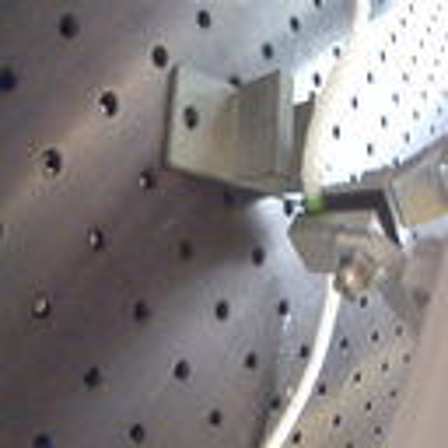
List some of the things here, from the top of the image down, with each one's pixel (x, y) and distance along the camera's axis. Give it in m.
white cable: [320, 131], 0.121 m
gray metal bracket: [250, 134], 0.132 m

